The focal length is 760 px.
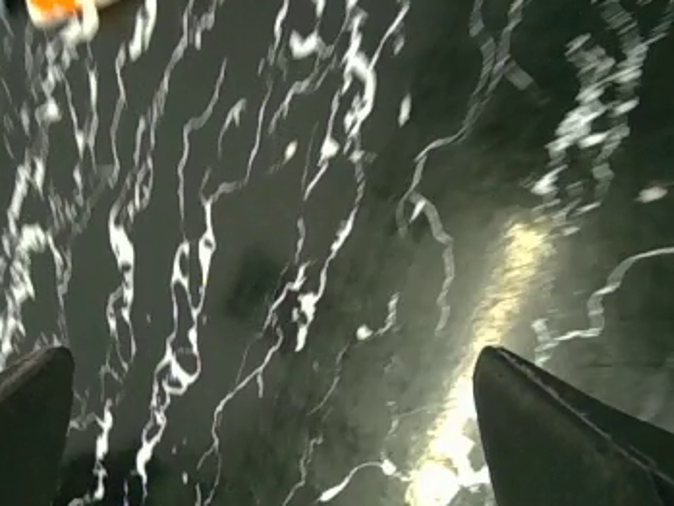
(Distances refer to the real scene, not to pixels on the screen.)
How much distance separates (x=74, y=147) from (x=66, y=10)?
77mm

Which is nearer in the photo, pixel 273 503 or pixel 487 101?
pixel 487 101

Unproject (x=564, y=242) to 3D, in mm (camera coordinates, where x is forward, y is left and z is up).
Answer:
(283, -83, 4)

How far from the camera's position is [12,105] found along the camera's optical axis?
1.520ft

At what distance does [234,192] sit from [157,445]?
0.465ft

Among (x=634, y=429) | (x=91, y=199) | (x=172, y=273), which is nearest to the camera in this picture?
(x=634, y=429)

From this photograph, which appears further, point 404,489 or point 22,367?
point 404,489

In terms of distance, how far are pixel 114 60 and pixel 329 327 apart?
19.9 cm

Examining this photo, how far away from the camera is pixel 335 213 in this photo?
336mm

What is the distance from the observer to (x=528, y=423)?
0.122 meters

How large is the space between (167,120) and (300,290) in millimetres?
121

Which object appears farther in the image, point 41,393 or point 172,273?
point 172,273

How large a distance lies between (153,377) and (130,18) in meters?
0.195

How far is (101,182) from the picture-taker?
41.9cm

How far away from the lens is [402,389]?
1.040 ft

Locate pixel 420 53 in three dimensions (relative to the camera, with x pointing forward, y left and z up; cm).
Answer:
(31.4, -3.3, 8.2)

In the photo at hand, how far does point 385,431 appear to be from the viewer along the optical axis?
32.1 centimetres

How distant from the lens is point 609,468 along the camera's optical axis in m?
0.093

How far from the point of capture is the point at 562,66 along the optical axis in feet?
0.933

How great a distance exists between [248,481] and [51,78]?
0.866 feet

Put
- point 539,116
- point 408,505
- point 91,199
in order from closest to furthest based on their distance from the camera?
point 539,116
point 408,505
point 91,199

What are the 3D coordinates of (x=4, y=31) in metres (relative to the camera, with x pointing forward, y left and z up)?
(0.469, 0.212, 0.141)

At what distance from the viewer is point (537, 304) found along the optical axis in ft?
0.944
